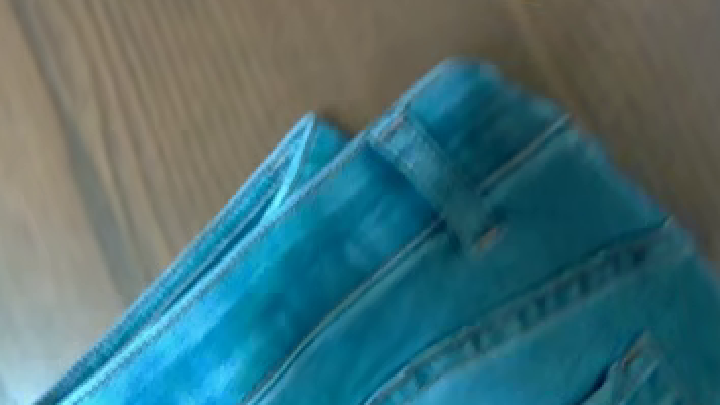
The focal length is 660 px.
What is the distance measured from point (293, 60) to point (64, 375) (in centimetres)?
14.8

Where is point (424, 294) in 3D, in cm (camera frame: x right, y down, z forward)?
(2.2, 3.3, 24.1)

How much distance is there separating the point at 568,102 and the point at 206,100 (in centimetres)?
15.2

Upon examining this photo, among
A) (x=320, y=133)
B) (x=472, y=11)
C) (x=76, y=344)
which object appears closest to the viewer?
(x=76, y=344)

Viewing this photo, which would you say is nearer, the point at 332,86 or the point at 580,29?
the point at 332,86

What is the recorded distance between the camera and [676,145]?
0.301 meters

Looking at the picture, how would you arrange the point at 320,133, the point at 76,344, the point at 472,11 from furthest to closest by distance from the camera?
the point at 472,11 → the point at 320,133 → the point at 76,344

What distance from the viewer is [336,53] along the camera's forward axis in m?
0.272

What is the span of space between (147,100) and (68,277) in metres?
0.073

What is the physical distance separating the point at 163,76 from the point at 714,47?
24.3cm

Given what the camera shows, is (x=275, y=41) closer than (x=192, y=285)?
No

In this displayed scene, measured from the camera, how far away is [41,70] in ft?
0.794

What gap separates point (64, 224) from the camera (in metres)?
0.233

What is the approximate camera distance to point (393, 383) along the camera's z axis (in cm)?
23.3

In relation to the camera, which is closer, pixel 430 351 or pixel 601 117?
pixel 430 351

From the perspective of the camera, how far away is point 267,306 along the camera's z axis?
225 millimetres

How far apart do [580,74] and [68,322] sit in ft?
0.762

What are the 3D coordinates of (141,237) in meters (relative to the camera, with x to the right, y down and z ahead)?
(-0.082, 0.013, 0.239)

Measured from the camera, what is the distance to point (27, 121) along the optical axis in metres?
0.237

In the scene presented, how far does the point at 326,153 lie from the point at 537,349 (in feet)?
0.352

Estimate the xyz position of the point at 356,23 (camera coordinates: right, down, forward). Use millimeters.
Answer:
(-2, -73, 277)

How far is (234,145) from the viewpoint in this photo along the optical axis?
0.254 metres

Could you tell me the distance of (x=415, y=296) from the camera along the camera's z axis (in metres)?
0.240
